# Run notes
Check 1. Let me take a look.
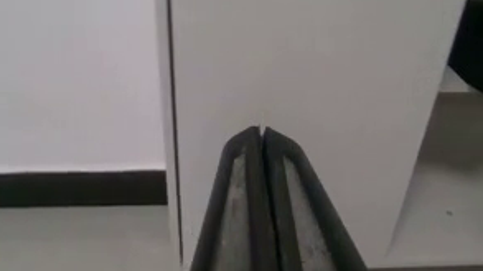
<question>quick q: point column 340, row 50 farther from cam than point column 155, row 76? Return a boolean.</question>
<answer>False</answer>
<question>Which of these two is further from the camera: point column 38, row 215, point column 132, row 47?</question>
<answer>My answer is point column 38, row 215.</answer>
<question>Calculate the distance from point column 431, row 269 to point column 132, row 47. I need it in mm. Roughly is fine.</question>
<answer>The distance is about 555 mm.</answer>
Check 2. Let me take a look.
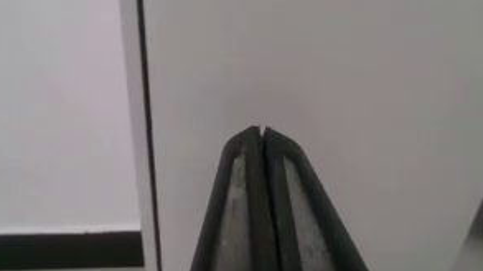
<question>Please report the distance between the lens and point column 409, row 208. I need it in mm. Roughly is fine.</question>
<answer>The camera is 406 mm from point column 409, row 208.</answer>
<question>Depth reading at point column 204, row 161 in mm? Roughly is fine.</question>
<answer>It's about 348 mm away.</answer>
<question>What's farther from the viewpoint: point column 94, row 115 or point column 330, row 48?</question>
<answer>Point column 94, row 115 is further.</answer>
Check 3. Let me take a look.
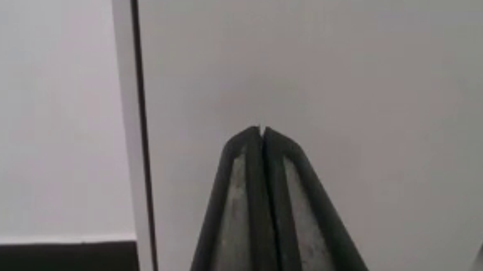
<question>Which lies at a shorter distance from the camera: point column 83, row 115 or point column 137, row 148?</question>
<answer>Point column 137, row 148 sits closer.</answer>
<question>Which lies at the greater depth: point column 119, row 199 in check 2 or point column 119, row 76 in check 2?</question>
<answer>Point column 119, row 199 in check 2, it's more distant.</answer>
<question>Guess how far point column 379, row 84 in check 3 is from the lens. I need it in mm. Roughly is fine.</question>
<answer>Estimated at 315 mm.</answer>
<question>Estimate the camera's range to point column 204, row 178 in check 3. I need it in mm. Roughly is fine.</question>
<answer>Approximately 333 mm.</answer>
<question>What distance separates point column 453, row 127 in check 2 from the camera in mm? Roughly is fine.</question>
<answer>That's 366 mm.</answer>
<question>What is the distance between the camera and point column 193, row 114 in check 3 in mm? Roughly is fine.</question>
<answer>It's roughly 305 mm from the lens.</answer>
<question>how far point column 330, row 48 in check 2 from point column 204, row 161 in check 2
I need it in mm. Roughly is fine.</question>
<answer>Around 105 mm, point to point.</answer>
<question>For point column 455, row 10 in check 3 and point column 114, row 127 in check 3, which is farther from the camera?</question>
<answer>The more distant is point column 114, row 127 in check 3.</answer>
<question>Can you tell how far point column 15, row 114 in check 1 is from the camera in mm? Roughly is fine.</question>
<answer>It's about 824 mm away.</answer>
